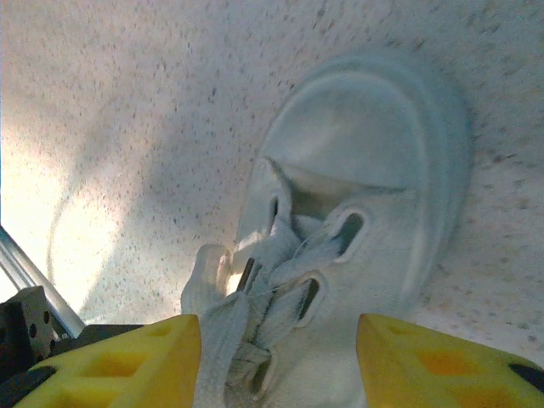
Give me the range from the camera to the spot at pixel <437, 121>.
4.5 in
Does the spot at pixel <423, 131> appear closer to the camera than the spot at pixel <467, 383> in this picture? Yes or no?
no
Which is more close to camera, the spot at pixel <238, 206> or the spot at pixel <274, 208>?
the spot at pixel <274, 208>
